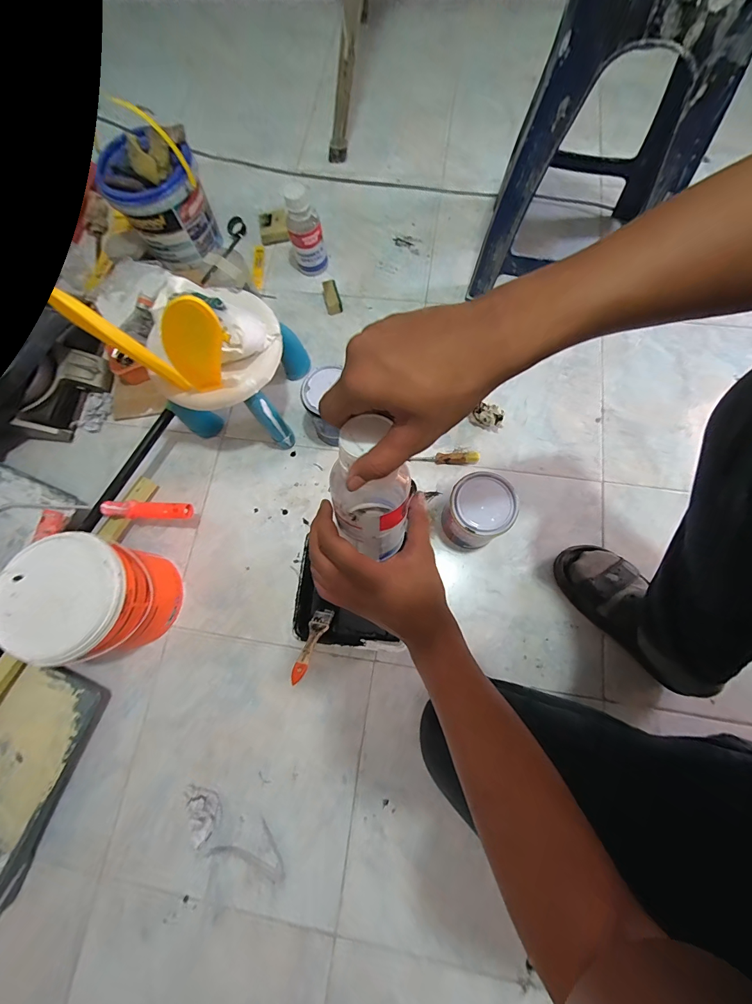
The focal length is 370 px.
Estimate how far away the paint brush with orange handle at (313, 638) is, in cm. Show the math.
Edge pixels: (331, 609), (292, 686)
Real size across the line of sight ≈ 14.1 cm
Size in the image = √((331 − 292)² + (686 − 609)²) = 86 px
Distance = focal length × real size / size in the image = 370 × 14.1 / 86 = 60.7 cm
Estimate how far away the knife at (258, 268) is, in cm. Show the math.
Edge pixels: (260, 244), (256, 291)
Real size across the line of sight ≈ 11.4 cm
Size in the image = √((260 − 256)² + (291 − 244)²) = 47 px
Distance = focal length × real size / size in the image = 370 × 11.4 / 47 = 89.7 cm
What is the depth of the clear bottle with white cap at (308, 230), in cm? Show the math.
Edge pixels: (295, 184), (314, 276)
Real size across the line of sight ≈ 21.0 cm
Size in the image = √((314 − 295)² + (276 − 184)²) = 94 px
Distance = focal length × real size / size in the image = 370 × 21.0 / 94 = 82.7 cm
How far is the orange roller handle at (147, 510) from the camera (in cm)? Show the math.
Edge pixels: (100, 510), (194, 511)
Real size across the line of sight ≈ 17.6 cm
Size in the image = √((194 − 100)² + (511 − 510)²) = 94 px
Distance = focal length × real size / size in the image = 370 × 17.6 / 94 = 69.3 cm
